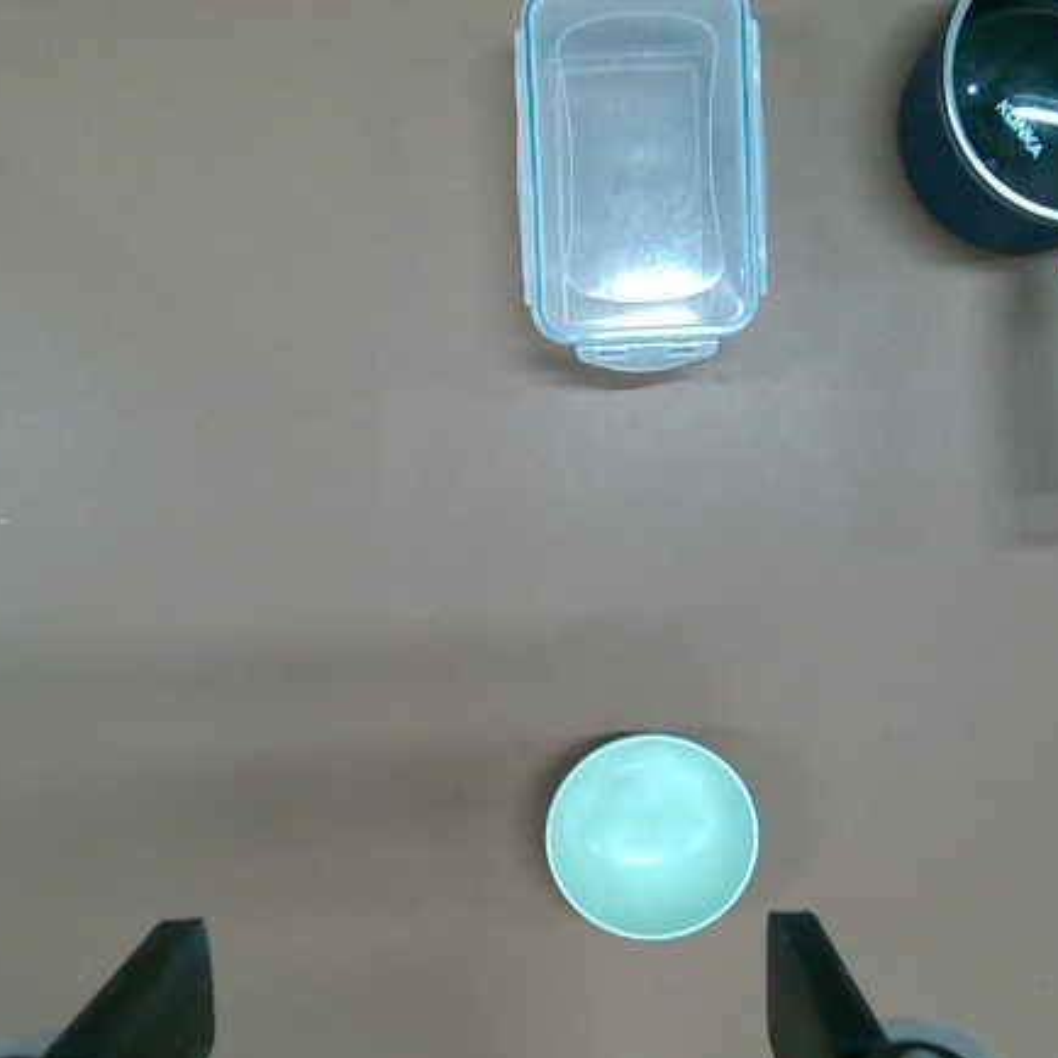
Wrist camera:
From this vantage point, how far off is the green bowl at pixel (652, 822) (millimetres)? 638
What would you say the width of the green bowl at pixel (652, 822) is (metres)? 0.136
